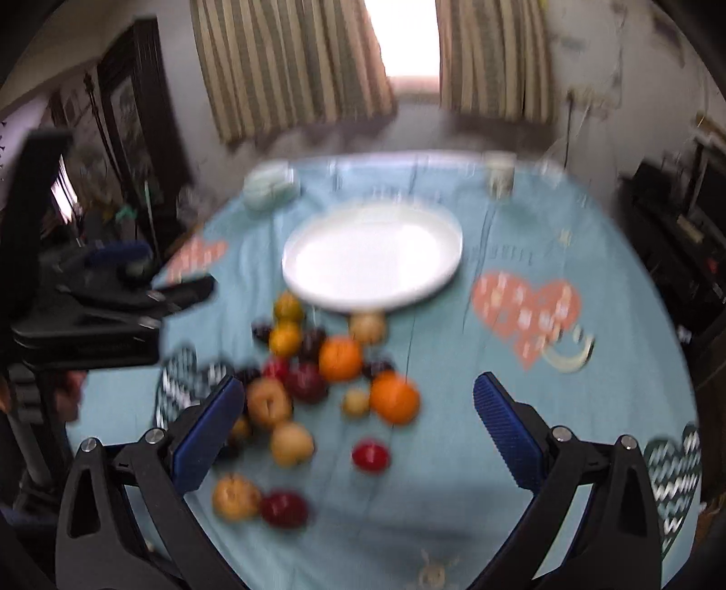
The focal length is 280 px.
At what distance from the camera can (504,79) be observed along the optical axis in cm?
63.5

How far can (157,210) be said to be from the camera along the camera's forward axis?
1.34m

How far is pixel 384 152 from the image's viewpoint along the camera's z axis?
112.9 centimetres

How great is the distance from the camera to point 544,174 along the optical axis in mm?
543

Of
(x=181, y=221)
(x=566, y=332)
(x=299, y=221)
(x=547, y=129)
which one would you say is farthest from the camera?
(x=181, y=221)

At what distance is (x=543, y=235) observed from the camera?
15.07 inches

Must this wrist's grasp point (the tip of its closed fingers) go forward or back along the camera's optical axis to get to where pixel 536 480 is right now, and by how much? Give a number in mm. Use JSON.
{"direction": "back", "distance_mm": 74}

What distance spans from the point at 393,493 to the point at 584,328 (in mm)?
283

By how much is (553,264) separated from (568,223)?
0.475 feet

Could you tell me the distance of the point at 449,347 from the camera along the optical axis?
28.5 cm

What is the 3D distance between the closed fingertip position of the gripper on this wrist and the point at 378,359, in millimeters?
144

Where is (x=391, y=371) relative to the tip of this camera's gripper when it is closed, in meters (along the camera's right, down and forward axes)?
(0.029, 0.035, 0.131)

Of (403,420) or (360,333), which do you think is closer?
(403,420)

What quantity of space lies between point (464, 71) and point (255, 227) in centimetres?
91.0

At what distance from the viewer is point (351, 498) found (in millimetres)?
189

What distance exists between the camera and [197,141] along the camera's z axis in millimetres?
1241

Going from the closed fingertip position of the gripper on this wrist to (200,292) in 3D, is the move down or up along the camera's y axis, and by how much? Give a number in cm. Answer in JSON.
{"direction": "up", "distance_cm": 3.9}

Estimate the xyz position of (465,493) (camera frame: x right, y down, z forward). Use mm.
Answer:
(87, 163, 177)

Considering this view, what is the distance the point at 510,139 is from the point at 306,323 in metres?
1.14

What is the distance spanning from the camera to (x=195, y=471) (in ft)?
0.21

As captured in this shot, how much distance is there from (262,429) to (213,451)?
0.19m

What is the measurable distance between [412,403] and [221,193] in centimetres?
168.5

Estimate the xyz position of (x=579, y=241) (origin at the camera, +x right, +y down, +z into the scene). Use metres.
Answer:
(0.368, -0.093, 0.354)

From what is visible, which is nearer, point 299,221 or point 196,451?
point 196,451

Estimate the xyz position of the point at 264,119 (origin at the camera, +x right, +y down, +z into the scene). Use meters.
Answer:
(-0.442, -0.821, 1.051)

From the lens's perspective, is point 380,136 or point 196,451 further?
point 380,136

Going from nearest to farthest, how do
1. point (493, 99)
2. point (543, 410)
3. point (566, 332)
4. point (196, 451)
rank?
point (196, 451), point (543, 410), point (566, 332), point (493, 99)
